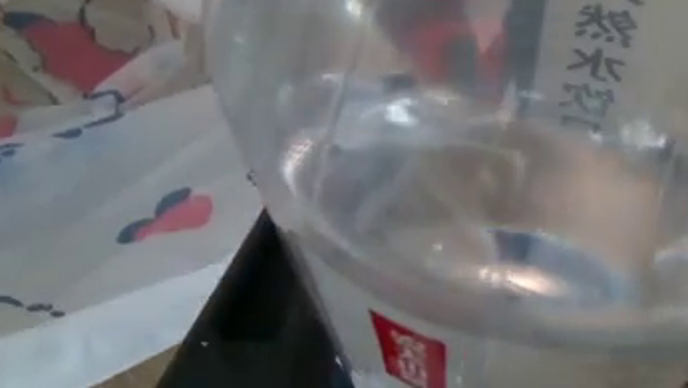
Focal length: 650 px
Q1. Is the point at column 4, row 199 less than 400 millimetres from the camera? Answer yes or no.
A1. Yes

Q2. Is the point at column 162, row 56 at less than 200 millimetres from the camera? Answer yes or no.
A2. No

Q3. Is the point at column 112, row 4 more remote from the camera than the point at column 160, row 94? Answer yes or no.
A3. Yes

Q4. What's the range from the camera to the point at column 114, row 0?
A4. 293 millimetres

Q5. How far does the camera sit from the point at column 90, row 142?
A5. 226 millimetres

Q6. How far is the point at column 10, row 16 from where the picture was taken?
A6. 279 millimetres

Q7. Estimate the distance that separates the point at column 162, row 56 and the point at column 4, row 199.
A7. 100 millimetres

Q8. What is the direct line distance between the point at column 112, row 4 and the point at column 10, row 16?
A8. 38 millimetres

